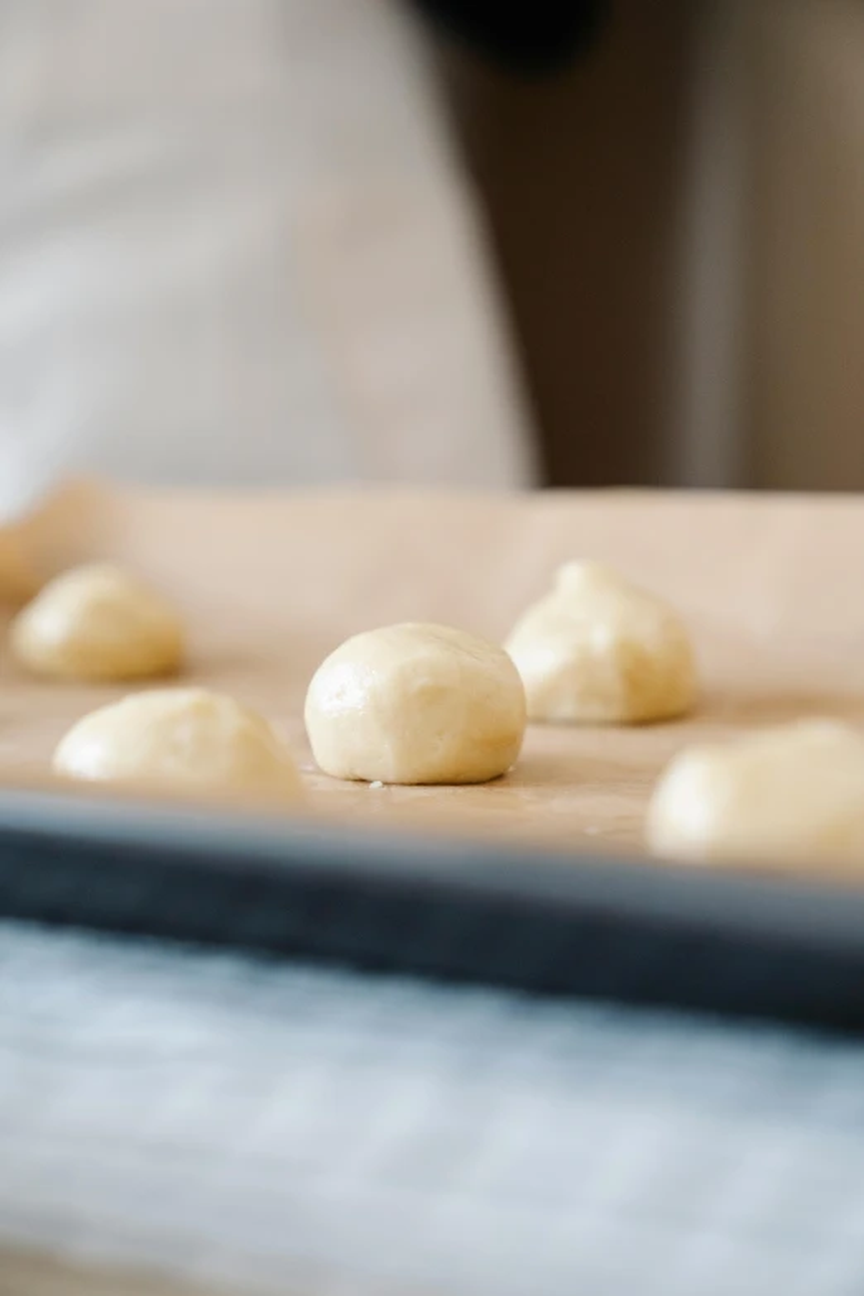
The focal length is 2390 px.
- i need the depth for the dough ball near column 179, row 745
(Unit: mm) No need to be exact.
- 425 mm
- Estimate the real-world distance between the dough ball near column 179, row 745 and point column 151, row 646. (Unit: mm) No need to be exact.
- 133 mm
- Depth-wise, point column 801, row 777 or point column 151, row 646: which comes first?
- point column 801, row 777
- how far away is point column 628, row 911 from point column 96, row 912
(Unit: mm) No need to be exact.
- 77 mm
